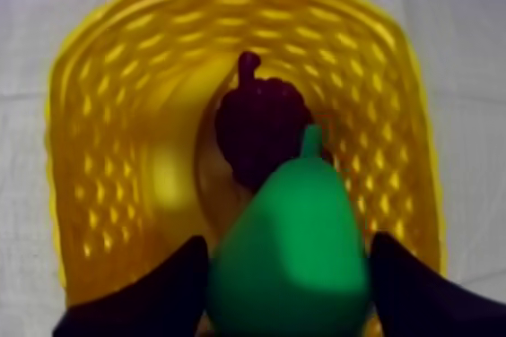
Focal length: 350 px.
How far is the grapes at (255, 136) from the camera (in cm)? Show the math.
Physical size: about 6.9 cm
Opposite edges: (237, 182), (279, 79)
Apparent size = sqrt((279 - 237)^2 + (182 - 79)^2) = 111 px
Distance from the camera = focal length * physical size / apparent size = 350 * 6.9 / 111 = 21.8 cm
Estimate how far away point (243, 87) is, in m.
0.21
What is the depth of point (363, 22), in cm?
17.8
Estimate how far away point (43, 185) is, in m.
0.20
